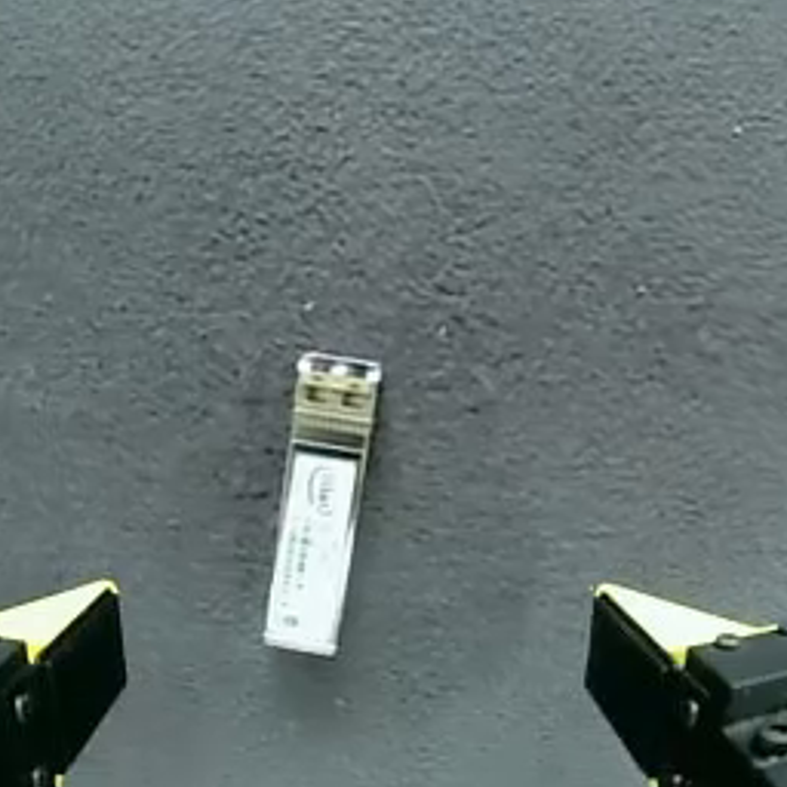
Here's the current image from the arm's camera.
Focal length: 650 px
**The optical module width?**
0.014 m

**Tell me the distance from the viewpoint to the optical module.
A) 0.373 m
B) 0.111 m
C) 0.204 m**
B) 0.111 m

